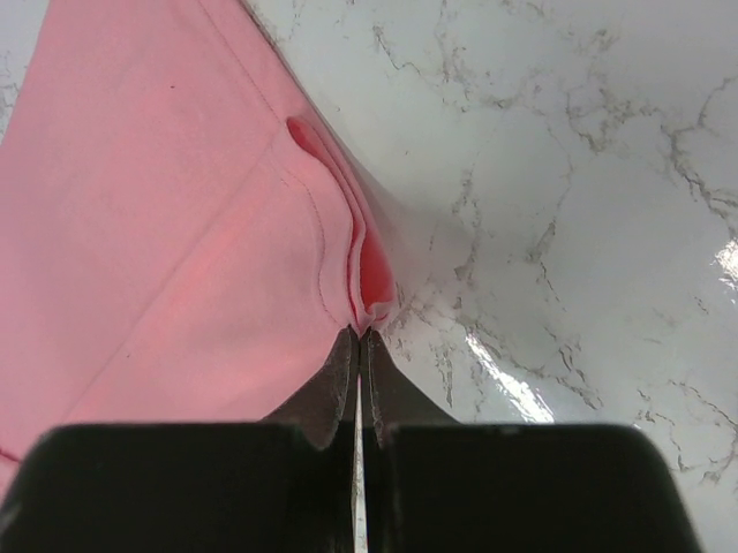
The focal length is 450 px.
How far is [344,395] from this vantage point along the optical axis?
0.092m

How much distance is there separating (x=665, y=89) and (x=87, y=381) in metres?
0.389

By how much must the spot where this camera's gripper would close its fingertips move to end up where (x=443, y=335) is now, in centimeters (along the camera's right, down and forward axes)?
(3.2, 0.2, 3.0)

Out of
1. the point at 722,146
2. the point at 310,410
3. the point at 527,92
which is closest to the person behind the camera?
the point at 310,410

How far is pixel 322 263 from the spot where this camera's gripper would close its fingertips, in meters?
0.057

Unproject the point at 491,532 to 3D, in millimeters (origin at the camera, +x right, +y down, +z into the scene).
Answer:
(8, 17, 29)

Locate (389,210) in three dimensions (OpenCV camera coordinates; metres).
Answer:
(0.009, -0.028, 0.185)

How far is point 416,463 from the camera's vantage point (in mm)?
32

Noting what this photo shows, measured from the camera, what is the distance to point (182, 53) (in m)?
0.233

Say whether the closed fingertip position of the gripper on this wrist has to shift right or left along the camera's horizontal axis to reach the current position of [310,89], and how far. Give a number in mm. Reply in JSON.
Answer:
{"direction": "left", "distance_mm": 23}

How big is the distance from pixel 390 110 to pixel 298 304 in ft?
0.312

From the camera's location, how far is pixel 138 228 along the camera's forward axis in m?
0.277

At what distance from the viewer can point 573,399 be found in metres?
0.156

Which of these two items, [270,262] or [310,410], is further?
[270,262]

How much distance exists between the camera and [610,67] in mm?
137

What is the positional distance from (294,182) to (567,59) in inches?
4.57

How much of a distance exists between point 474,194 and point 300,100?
9.0 cm

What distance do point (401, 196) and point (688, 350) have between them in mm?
110

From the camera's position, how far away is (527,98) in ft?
0.496

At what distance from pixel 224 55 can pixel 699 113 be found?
0.197 meters

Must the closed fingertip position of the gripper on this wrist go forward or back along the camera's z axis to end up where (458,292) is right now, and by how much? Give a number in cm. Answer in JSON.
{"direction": "forward", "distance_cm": 2.4}

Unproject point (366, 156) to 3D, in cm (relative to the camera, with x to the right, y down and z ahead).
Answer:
(0.0, -5.0, 18.7)

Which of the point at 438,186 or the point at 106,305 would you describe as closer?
the point at 438,186

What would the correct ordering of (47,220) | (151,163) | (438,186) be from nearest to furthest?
(438,186) < (151,163) < (47,220)

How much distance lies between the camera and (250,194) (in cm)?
22.0

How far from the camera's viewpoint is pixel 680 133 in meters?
0.130
